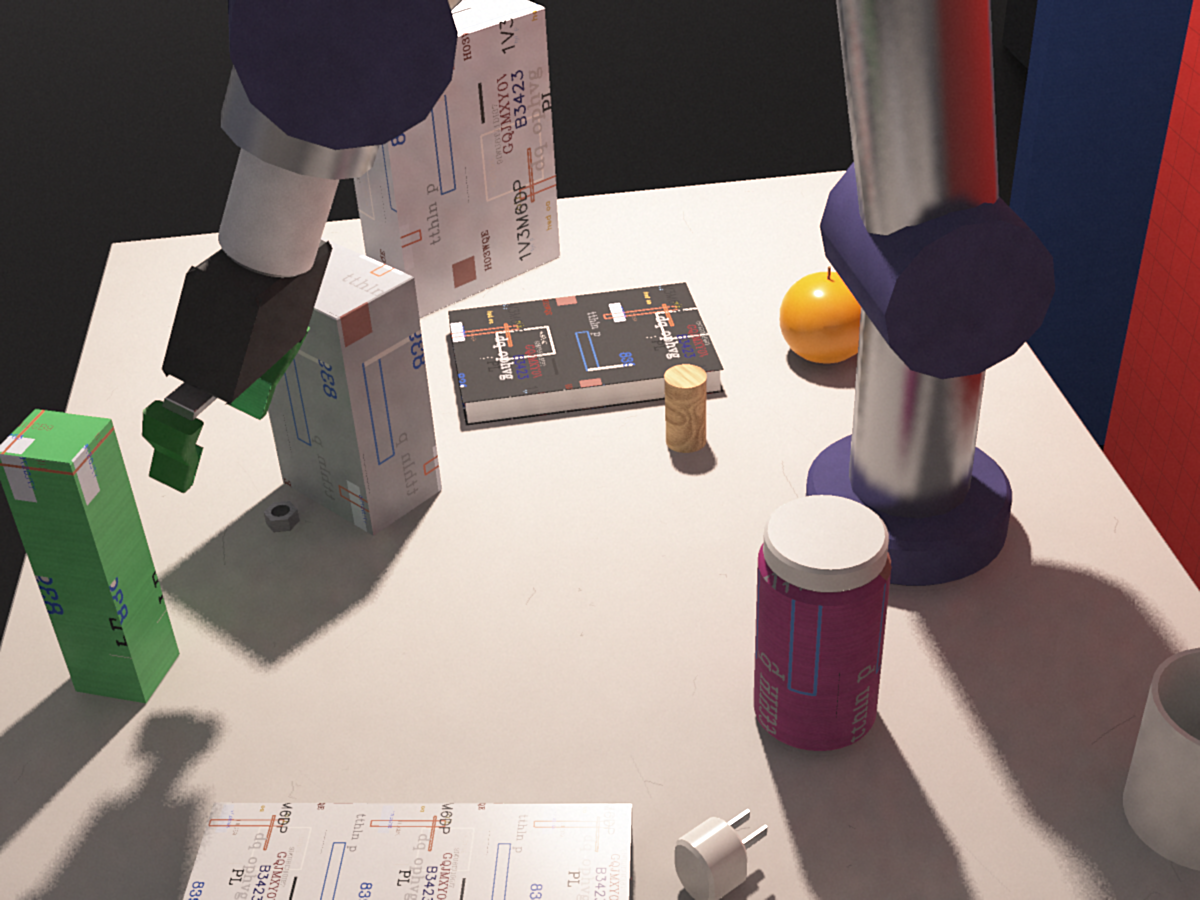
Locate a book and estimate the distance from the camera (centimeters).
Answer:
[577,352], 109.4 centimeters

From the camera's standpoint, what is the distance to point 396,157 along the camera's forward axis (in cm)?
109.8

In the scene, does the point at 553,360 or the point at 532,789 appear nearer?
the point at 532,789

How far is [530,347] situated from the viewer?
1102 millimetres

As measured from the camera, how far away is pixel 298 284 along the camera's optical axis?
2.465 ft

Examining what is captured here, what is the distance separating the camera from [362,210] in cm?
116.5

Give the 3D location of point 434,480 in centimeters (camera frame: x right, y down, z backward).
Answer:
(-11.1, 2.0, -98.9)

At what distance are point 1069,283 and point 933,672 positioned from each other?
1607mm

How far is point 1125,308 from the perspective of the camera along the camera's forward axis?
7.704 ft

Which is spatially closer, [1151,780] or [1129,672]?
[1151,780]

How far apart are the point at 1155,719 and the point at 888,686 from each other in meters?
0.164

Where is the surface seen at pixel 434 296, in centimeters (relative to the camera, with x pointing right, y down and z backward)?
(-13.3, -12.3, -118.2)

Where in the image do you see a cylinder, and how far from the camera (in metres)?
(685, 408), 1.000 metres

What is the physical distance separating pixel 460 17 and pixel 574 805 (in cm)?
63.6

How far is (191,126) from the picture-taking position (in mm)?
3752

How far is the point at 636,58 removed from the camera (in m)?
3.996

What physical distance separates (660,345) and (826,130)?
2625 millimetres

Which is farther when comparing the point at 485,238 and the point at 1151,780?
the point at 485,238

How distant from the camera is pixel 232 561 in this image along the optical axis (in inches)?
37.33
